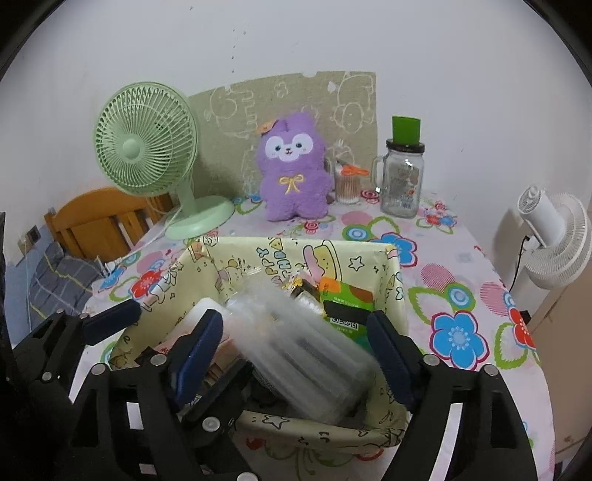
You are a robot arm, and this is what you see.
The span of the purple plush toy from edge to edge is 11.8 cm.
The purple plush toy sits 38.8 cm from the camera.
